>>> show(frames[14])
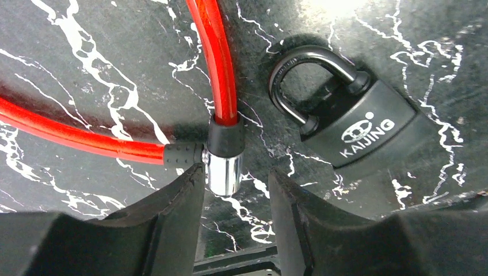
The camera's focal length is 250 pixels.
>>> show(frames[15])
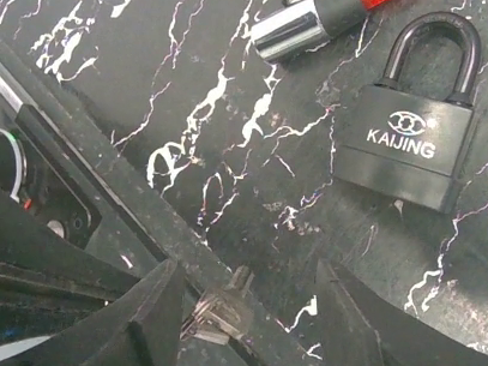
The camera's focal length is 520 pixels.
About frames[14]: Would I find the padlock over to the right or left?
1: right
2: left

1

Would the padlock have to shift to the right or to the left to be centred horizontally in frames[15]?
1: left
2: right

1

